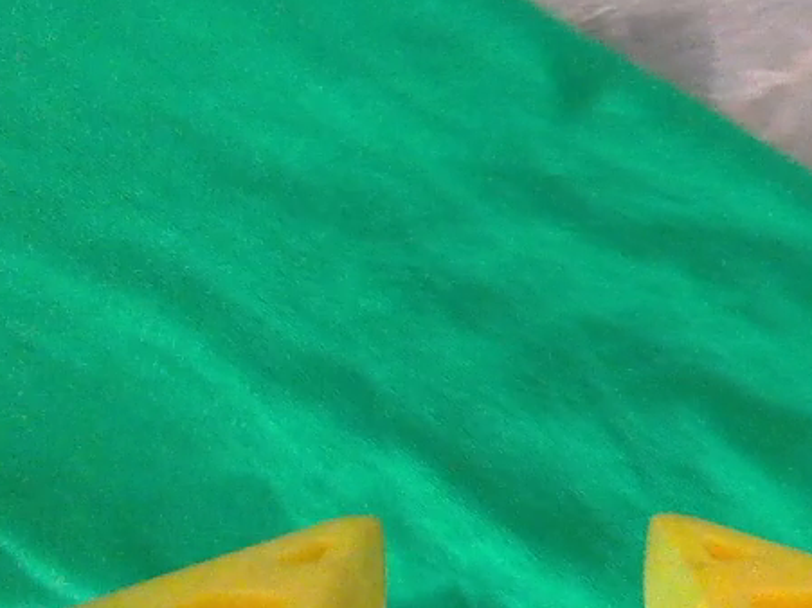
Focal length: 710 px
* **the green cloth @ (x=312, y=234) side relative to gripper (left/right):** left
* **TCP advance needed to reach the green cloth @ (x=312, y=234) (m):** 0.04
